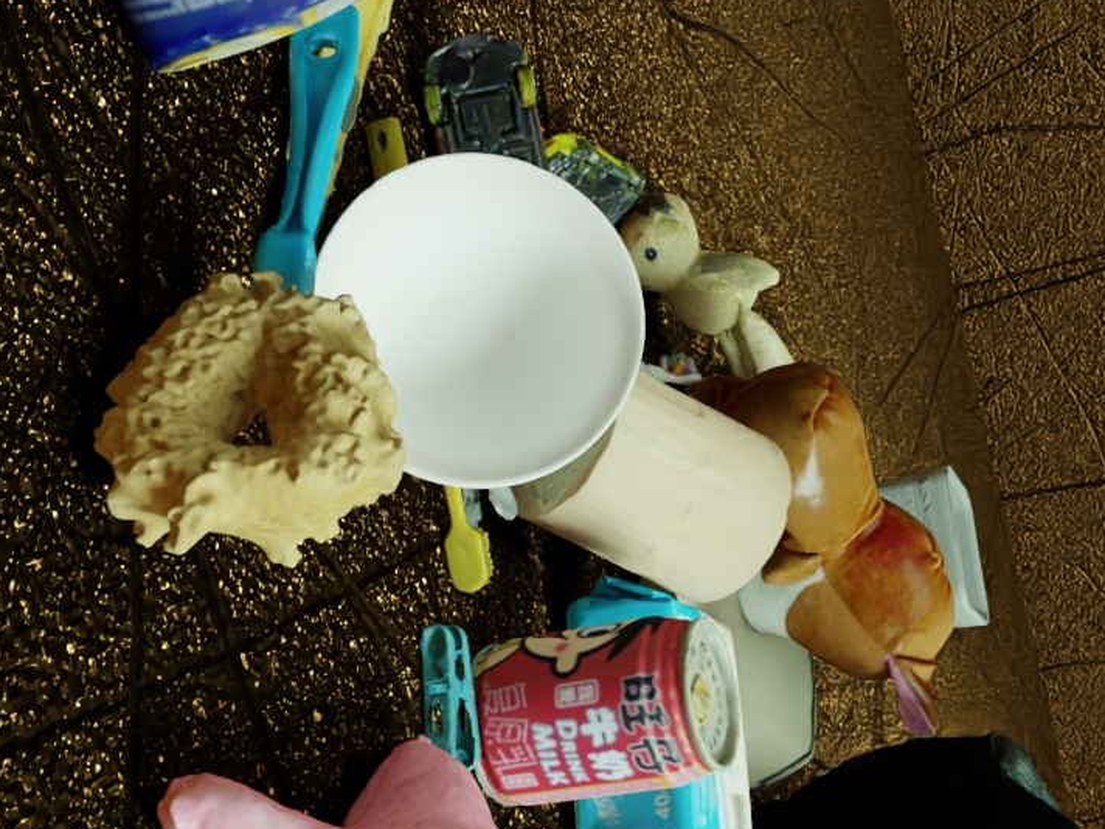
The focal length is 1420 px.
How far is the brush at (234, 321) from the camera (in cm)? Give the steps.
Edge pixels: (294, 35), (343, 516)
Actual size across the line of sight ≈ 15.3 cm
Apparent size = √((343 - 294)² + (516 - 35)²) = 483 px
Distance from the camera = focal length × actual size / apparent size = 1420 × 15.3 / 483 = 45.0 cm
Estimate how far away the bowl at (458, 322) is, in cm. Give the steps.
Edge pixels: (477, 153), (477, 489)
Actual size across the line of sight ≈ 12.4 cm
Apparent size = 489 - 153 = 336 px
Distance from the camera = focal length × actual size / apparent size = 1420 × 12.4 / 336 = 52.4 cm
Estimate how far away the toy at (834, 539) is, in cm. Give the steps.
Edge pixels: (824, 369), (912, 735)
Actual size across the line of sight ≈ 20.2 cm
Apparent size = √((912 - 824)² + (735 - 369)²) = 376 px
Distance from the camera = focal length × actual size / apparent size = 1420 × 20.2 / 376 = 76.3 cm
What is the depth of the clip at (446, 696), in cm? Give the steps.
Edge pixels: (443, 624), (454, 757)
Actual size across the line of sight ≈ 5.0 cm
Apparent size = √((454 - 443)² + (757 - 624)²) = 133 px
Distance from the camera = focal length × actual size / apparent size = 1420 × 5.0 / 133 = 53.4 cm
